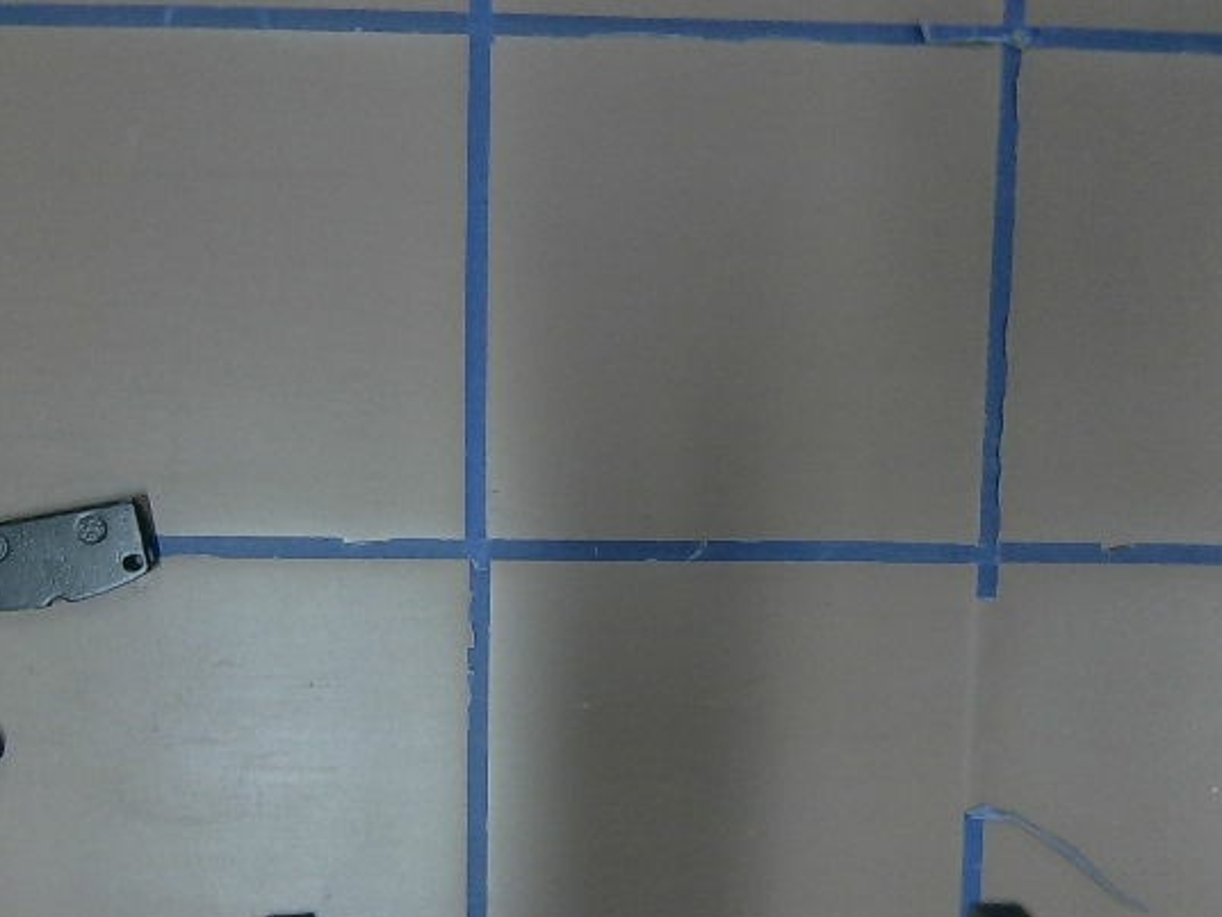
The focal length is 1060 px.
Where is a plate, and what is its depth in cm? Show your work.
Pixel: (49, 557)
Edges: (45, 514), (62, 601)
Span in the image = √((62 − 45)² + (601 − 514)²) = 89 px
Physical span ≈ 4.0 cm
Distance from the camera = focal length × physical span / span in the image = 1060 × 4.0 / 89 = 47.6 cm
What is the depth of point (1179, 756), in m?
0.513
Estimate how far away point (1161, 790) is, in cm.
51.4
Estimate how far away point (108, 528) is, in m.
0.481
